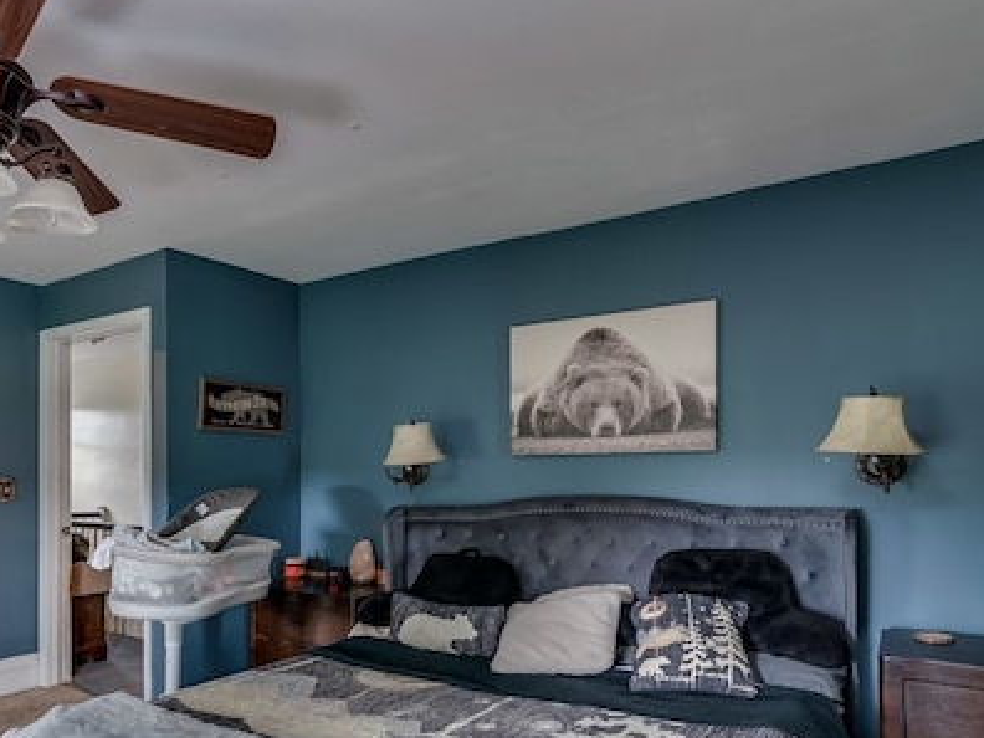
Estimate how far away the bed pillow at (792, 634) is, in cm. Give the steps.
Edges: (747, 623), (851, 646)
Real size ≈ 37.9 cm
Apparent size = √((851 - 747)² + (646 - 623)²) = 107 px
Focal length ≈ 760 px
Depth = focal length × real size / apparent size = 760 × 37.9 / 107 = 269.2 cm
